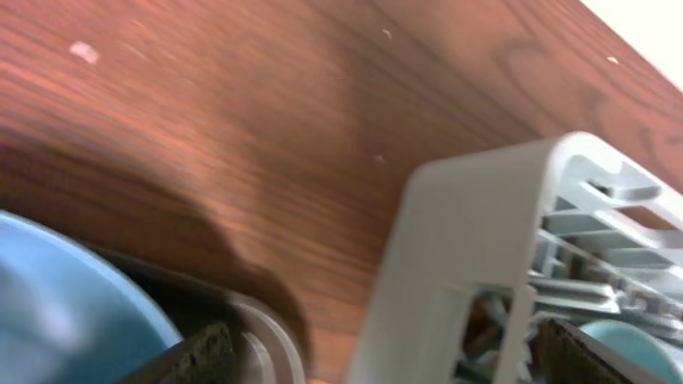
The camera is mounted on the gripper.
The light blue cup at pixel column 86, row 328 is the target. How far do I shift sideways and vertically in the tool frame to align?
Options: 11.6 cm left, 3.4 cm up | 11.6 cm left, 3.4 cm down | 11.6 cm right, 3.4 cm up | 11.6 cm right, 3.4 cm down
11.6 cm left, 3.4 cm down

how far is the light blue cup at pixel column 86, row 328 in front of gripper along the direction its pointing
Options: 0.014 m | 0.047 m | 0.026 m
0.047 m

